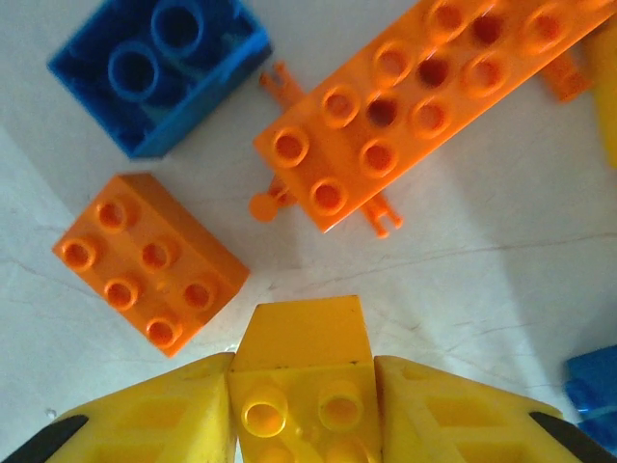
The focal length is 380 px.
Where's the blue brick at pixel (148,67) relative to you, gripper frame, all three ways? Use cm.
4.2 centimetres to the left, 6.8 centimetres up, 4.3 centimetres forward

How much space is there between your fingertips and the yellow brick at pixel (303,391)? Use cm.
approximately 1.4 centimetres

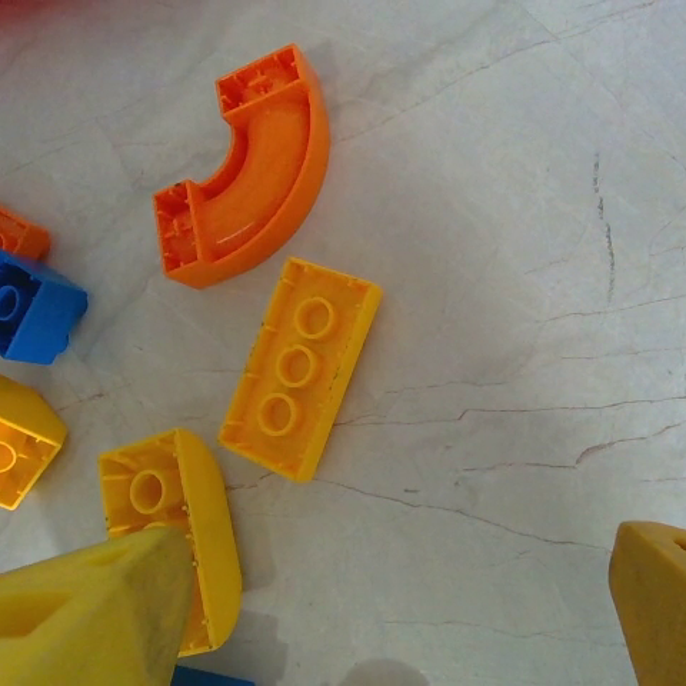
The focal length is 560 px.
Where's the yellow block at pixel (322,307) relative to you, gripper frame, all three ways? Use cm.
2.4 centimetres to the left, 0.4 centimetres up, 9.7 centimetres forward

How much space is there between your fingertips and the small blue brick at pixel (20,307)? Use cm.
approximately 18.0 centimetres

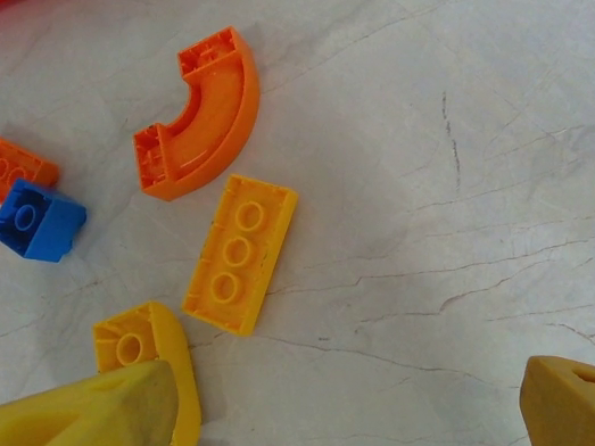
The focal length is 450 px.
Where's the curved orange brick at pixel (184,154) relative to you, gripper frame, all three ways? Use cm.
7.5 centimetres to the left, 0.6 centimetres up, 13.3 centimetres forward

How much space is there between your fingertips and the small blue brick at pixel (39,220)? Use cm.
approximately 19.9 centimetres

